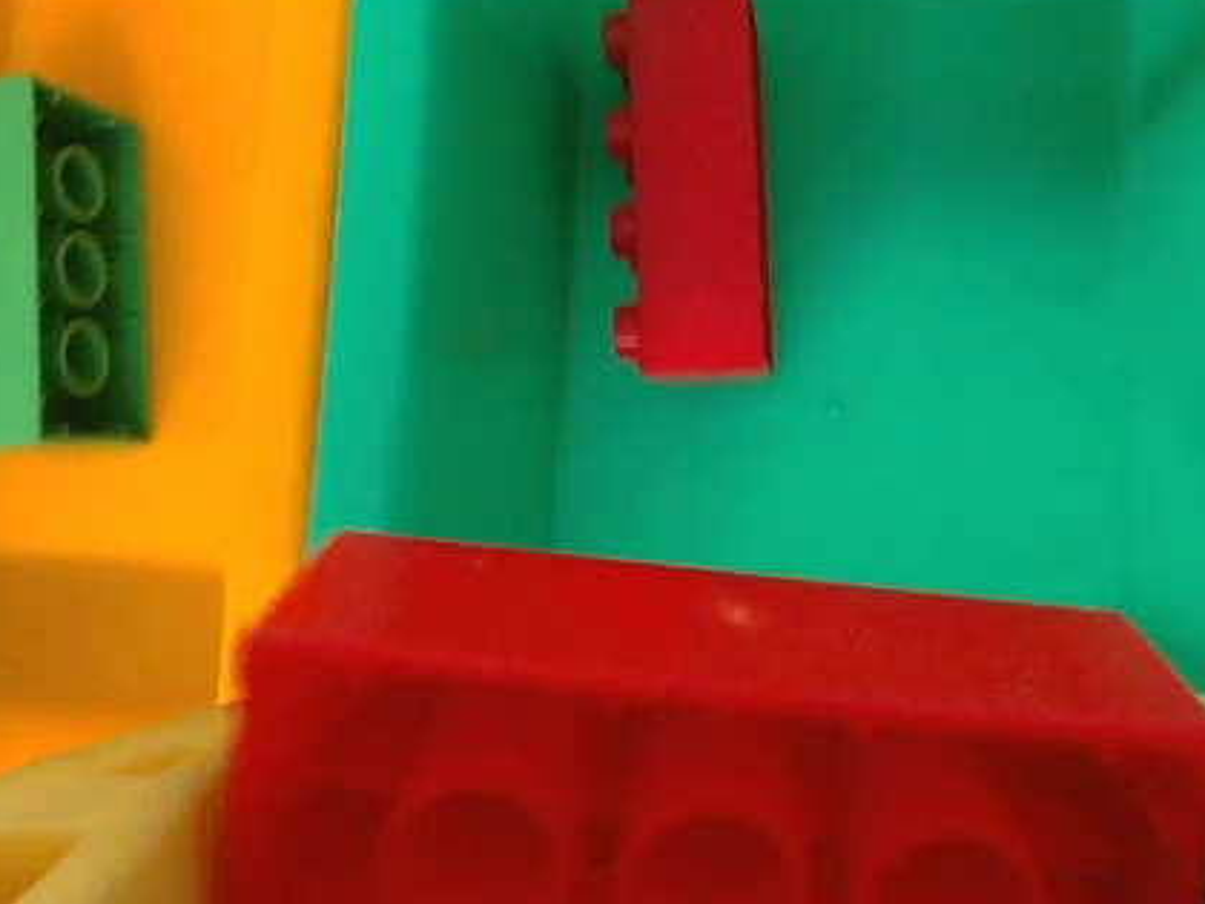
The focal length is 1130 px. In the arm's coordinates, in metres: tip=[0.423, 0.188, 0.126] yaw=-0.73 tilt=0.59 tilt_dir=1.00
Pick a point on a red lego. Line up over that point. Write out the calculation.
Red lego: at (543, 787)
Where the gripper would land: (716, 759)
Error right in the image ≈ -0.007 m
Error up in the image ≈ 0.006 m, ignoring height (the point only appears below the landing spot because of the viewpoint)
Image right, in the arm's axes = (cos(yaw), sin(yaw)) = (cos(-0.73), sin(-0.73)) = (0.745, -0.667)
Image up, in the arm's axes = (-sin(yaw), cos(yaw)) = (0.667, 0.745)
Move = error right × image right + error up × image up = -0.007 × (0.745, -0.667) + 0.006 × (0.667, 0.745) = (-0.001, 0.009) m
New position = tip + move = (0.423, 0.188) + (-0.001, 0.009) = (0.422, 0.197) m
Length of the move = √((-0.001)² + 0.009²) = 0.009 m
Lined up before moving (within 0.02 m)? 0.009 < 0.02, so yes
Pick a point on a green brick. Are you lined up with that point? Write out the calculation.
Green brick: at (32, 231)
Where the gripper would land: (716, 759)
Error right in the image ≈ -0.121 m
Error up in the image ≈ 0.065 m
Image right, in the arm's axes = (cos(yaw), sin(yaw)) = (cos(-0.73), sin(-0.73)) = (0.745, -0.667)
Image up, in the arm's axes = (-sin(yaw), cos(yaw)) = (0.667, 0.745)
Move = error right × image right + error up × image up = -0.121 × (0.745, -0.667) + 0.065 × (0.667, 0.745) = (-0.047, 0.129) m
New position = tip + move = (0.423, 0.188) + (-0.047, 0.129) = (0.376, 0.317) m
Length of the move = √((-0.047)² + 0.129²) = 0.137 m
Lined up (within 0.02 m)? 0.137 ≥ 0.02, so no
